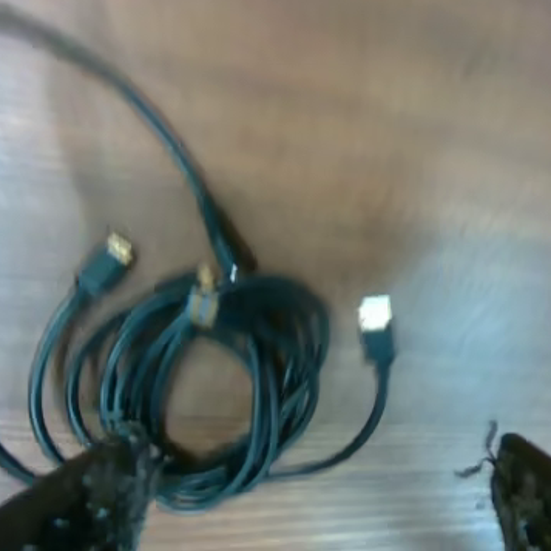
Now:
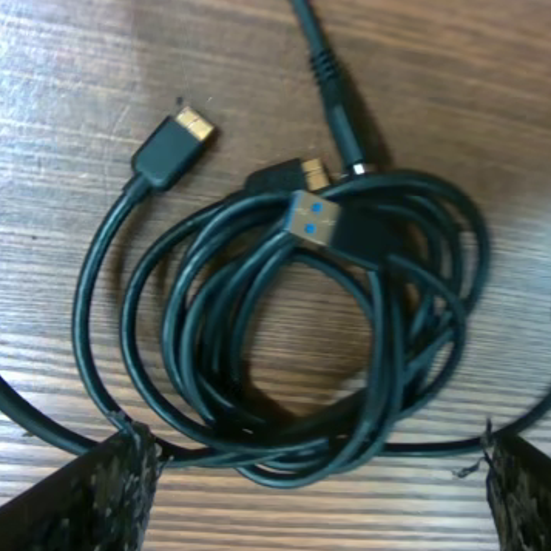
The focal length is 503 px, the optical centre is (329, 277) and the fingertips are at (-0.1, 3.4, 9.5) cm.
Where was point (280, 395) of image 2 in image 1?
[186, 441]
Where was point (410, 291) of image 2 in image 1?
[279, 355]
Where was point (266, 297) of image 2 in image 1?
[174, 367]
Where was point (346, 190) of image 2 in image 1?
[228, 290]
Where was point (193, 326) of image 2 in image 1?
[123, 389]
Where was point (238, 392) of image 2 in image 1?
[154, 440]
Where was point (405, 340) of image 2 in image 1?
[278, 391]
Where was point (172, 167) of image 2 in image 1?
[104, 276]
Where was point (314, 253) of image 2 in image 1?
[206, 333]
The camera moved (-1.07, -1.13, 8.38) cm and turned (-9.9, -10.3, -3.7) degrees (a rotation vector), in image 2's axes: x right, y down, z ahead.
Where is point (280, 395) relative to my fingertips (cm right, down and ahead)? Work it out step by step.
Same point in image 1: (186, 441)
Lens distortion: small
Without the rotation = (186, 441) rotated by (9.9, 10.3, 3.7) degrees = (277, 339)
Shift in y = 339 − 395 = -56 px
Pixels from centre = 339 − 277 = 62 px
Depth = (focal length × move down − pixels from centre × move ahead) ÷ shift = (503 × (-1.13) − 62 × 8.38) ÷ (-56) = (-568.39 − 519.56) ÷ (-56) = -1087.95 ÷ (-56) = 19.4 cm
Right of the camera = (x − centre x) × depth ÷ focal length = (280 − 329) × 19.4 ÷ 503 = -1.9 cm
Down from the camera = (y − centre y) × depth ÷ focal length = (395 − 277) × 19.4 ÷ 503 = 4.6 cm
Offset = (right, down, depth) − fingertips = (-1.9, 4.6, 19.4) − (-0.1, 3.4, 9.5) = (-1.8, 1.2, 9.9) cm
If I closed now, would that point be between the fingertips? no
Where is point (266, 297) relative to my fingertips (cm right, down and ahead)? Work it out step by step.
Same point in image 1: (174, 367)
Lens distortion: small
Without the rotation = (174, 367) rotated by (9.9, 10.3, 3.7) degrees = (268, 270)
Shift in y = 270 − 297 = -27 px
Pixels from centre = 270 − 277 = -7 px
Depth = (focal length × move down − pixels from centre × move ahead) ÷ shift = (503 × (-1.13) − (-7) × 8.38) ÷ (-27) = (-568.39 − (-58.66)) ÷ (-27) = -509.73 ÷ (-27) = 18.9 cm
Right of the camera = (x − centre x) × depth ÷ focal length = (266 − 329) × 18.9 ÷ 503 = -2.4 cm
Down from the camera = (y − centre y) × depth ÷ focal length = (297 − 277) × 18.9 ÷ 503 = 0.8 cm
Offset = (right, down, depth) − fingertips = (-2.4, 0.8, 18.9) − (-0.1, 3.4, 9.5) = (-2.3, -2.6, 9.4) cm
If I closed now, would that point be between the fingertips? no
